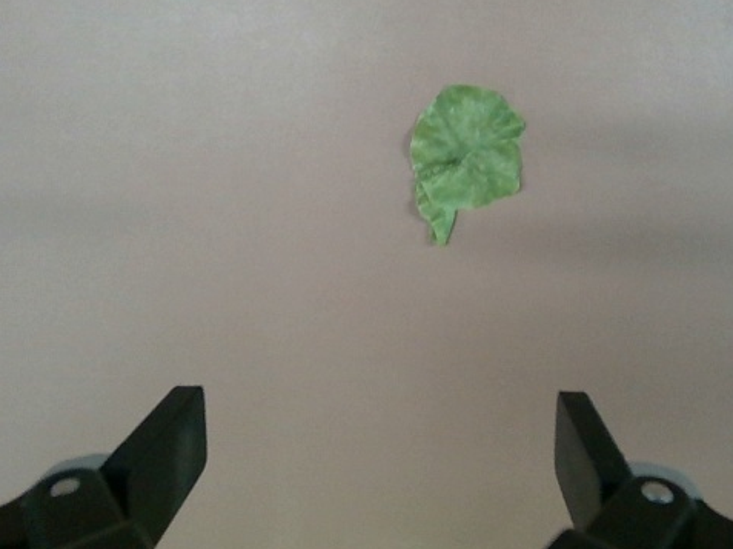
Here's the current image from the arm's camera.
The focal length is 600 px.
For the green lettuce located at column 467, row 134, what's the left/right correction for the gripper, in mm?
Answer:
53 millimeters right.
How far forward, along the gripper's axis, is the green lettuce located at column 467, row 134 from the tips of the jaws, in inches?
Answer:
~15.1 inches.
